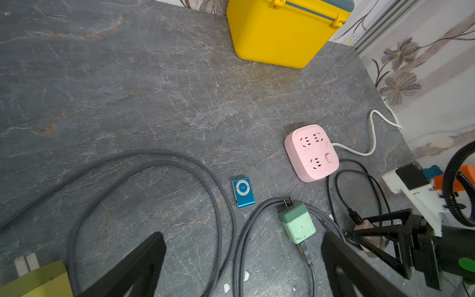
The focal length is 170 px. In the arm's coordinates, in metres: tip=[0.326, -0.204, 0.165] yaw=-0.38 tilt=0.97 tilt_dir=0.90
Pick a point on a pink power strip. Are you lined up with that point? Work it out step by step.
Pink power strip: at (309, 147)
Spot straight below the gripper: (197, 234)
Gap right in the picture ~ 0.190 m
Gap up in the picture ~ 0.138 m
Picture right, in the arm's axes = (cos(yaw), sin(yaw)) = (cos(-0.38), sin(-0.38)) = (0.929, -0.371)
Picture up, in the arm's axes = (-sin(yaw), cos(yaw)) = (0.371, 0.929)
Move = gap right * picture right + gap up * picture up = 0.190 * (0.929, -0.371) + 0.138 * (0.371, 0.929) = (0.228, 0.058) m
Goal = tip + move = (0.326, -0.204) + (0.228, 0.058) = (0.554, -0.146) m
Length of the move = sqrt(0.228**2 + 0.058**2) = 0.235 m
Lined up (within 0.02 m)? 0.235 >= 0.02, so no
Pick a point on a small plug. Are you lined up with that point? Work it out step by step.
Small plug: at (355, 217)
Spot straight below the gripper: (197, 234)
Gap right in the picture ~ 0.291 m
Gap up in the picture ~ 0.026 m
Picture right, in the arm's axes = (cos(yaw), sin(yaw)) = (cos(-0.38), sin(-0.38)) = (0.929, -0.371)
Picture up, in the arm's axes = (-sin(yaw), cos(yaw)) = (0.371, 0.929)
Move = gap right * picture right + gap up * picture up = 0.291 * (0.929, -0.371) + 0.026 * (0.371, 0.929) = (0.280, -0.084) m
Goal = tip + move = (0.326, -0.204) + (0.280, -0.084) = (0.606, -0.288) m
Length of the move = sqrt(0.280**2 + (-0.084)**2) = 0.292 m
Lined up (within 0.02 m)? 0.292 >= 0.02, so no
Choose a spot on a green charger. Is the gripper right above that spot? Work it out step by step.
Green charger: at (296, 219)
Spot straight below the gripper: (197, 234)
Gap right in the picture ~ 0.142 m
Gap up in the picture ~ 0.019 m
Picture right, in the arm's axes = (cos(yaw), sin(yaw)) = (cos(-0.38), sin(-0.38)) = (0.929, -0.371)
Picture up, in the arm's axes = (-sin(yaw), cos(yaw)) = (0.371, 0.929)
Move = gap right * picture right + gap up * picture up = 0.142 * (0.929, -0.371) + 0.019 * (0.371, 0.929) = (0.139, -0.035) m
Goal = tip + move = (0.326, -0.204) + (0.139, -0.035) = (0.465, -0.239) m
Length of the move = sqrt(0.139**2 + (-0.035)**2) = 0.143 m
Lined up (within 0.02 m)? 0.143 >= 0.02, so no
